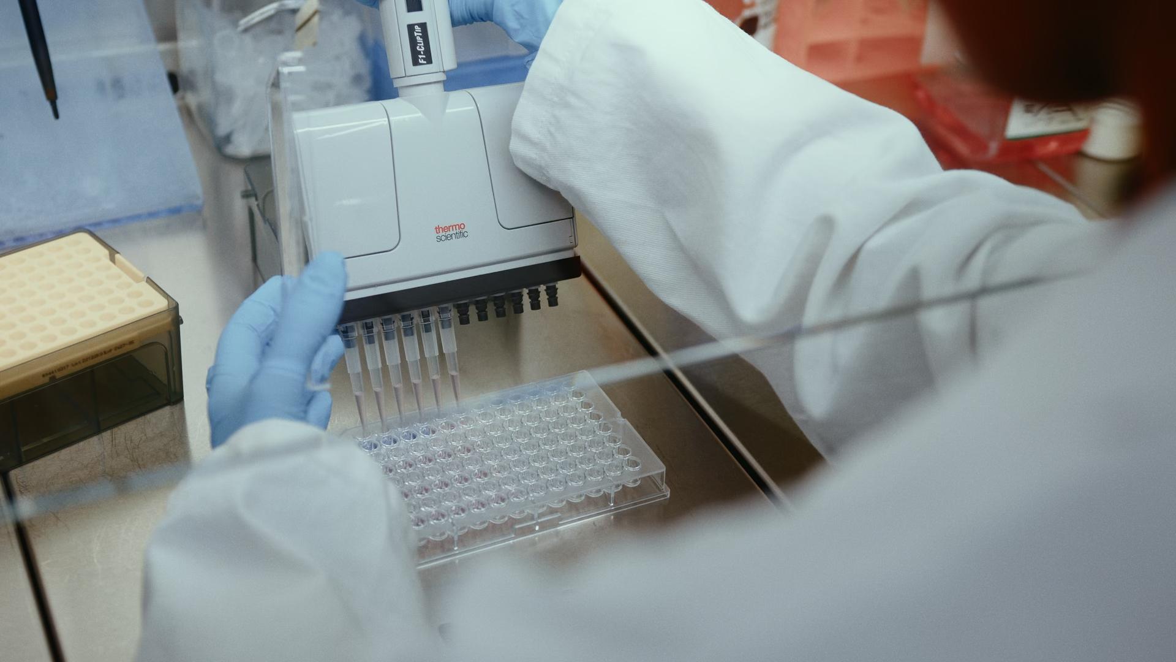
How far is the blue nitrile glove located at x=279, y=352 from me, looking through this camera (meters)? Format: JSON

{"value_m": 0.530}

